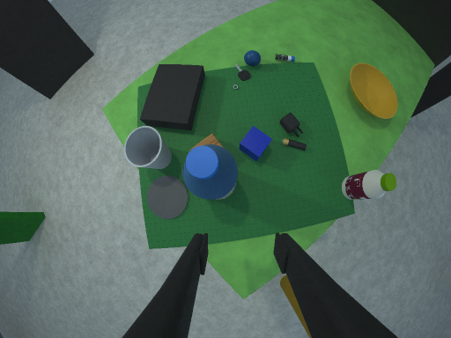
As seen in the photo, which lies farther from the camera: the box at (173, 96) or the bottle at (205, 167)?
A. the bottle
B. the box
B
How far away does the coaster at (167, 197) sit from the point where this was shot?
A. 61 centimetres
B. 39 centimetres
B
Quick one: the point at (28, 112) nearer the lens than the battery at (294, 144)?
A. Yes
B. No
B
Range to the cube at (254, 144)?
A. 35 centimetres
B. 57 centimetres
A
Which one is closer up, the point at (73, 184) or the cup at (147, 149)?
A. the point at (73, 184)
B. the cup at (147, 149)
B
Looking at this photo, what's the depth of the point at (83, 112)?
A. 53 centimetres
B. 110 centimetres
B
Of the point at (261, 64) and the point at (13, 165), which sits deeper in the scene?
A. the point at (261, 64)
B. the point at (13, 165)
B
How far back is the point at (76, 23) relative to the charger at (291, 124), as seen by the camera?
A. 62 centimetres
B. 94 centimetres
B
